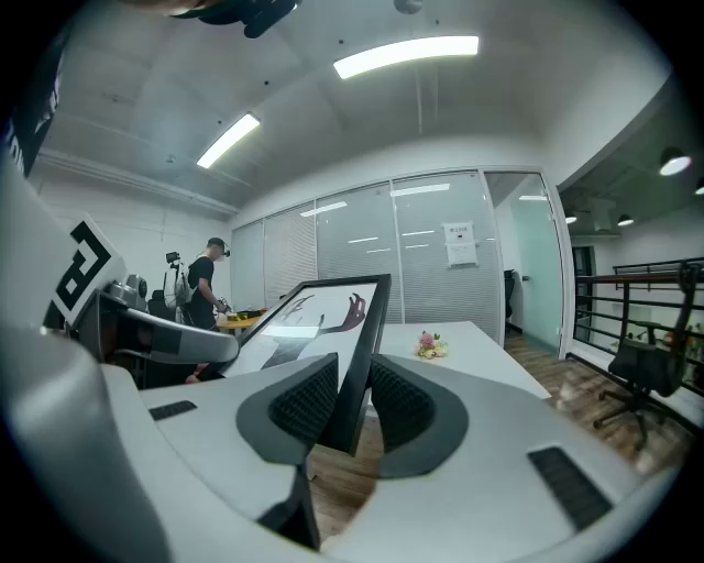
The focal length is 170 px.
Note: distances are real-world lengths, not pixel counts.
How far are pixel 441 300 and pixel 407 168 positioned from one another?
168.0 centimetres

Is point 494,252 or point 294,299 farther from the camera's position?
point 494,252

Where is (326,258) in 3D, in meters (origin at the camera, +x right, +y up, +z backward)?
(-0.397, 0.248, -2.239)

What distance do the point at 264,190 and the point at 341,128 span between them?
1833 mm

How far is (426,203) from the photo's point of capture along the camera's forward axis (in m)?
1.781

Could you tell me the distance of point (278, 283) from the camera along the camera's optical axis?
2.574 meters

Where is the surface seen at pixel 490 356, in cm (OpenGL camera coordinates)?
(60.4, -35.8, -58.2)

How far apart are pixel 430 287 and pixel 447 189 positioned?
1.181m

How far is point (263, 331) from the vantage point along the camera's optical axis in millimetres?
168

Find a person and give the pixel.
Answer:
(204, 288)

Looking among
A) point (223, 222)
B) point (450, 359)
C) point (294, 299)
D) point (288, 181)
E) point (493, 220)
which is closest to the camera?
point (294, 299)

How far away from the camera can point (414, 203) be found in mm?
1833

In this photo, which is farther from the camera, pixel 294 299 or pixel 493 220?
pixel 493 220

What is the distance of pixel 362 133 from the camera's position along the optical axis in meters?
2.096

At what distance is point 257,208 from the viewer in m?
2.851

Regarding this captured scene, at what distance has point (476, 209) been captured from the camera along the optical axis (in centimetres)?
156.8

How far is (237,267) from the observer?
3.071m

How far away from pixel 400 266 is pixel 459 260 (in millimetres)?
657
